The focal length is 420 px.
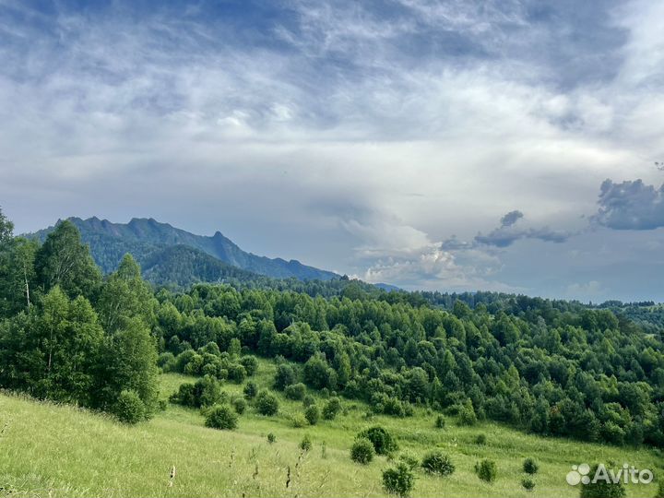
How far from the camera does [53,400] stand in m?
34.8

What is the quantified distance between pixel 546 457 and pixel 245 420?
1904 inches

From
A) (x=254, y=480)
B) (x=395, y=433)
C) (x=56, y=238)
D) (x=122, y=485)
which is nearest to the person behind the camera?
(x=122, y=485)

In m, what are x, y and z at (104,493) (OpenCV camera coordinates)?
(-6.24, 6.72, 11.49)

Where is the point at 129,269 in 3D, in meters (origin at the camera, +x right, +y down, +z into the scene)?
(-29.61, 3.04, 61.25)

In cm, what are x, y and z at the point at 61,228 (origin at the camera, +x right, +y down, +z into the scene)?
(-3705, -284, 5731)

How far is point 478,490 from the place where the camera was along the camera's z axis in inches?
1304

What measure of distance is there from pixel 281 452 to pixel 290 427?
36728 millimetres

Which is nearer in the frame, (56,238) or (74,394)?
(74,394)

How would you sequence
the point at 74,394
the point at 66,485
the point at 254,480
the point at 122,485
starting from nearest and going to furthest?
the point at 66,485 < the point at 122,485 < the point at 254,480 < the point at 74,394

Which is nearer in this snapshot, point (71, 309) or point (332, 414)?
point (71, 309)

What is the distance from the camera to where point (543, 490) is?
4253 centimetres

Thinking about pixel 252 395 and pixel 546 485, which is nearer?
pixel 546 485

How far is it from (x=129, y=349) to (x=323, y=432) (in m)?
36.0

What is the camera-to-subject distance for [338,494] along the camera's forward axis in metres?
18.1

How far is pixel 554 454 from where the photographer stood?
229 ft

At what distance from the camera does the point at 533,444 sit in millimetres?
71312

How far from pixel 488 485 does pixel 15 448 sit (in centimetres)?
3710

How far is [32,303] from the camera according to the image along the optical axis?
53188mm

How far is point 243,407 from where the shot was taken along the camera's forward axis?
67.0m

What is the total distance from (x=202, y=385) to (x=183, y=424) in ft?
80.9

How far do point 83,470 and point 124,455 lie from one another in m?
5.23

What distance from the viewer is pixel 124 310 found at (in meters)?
54.9
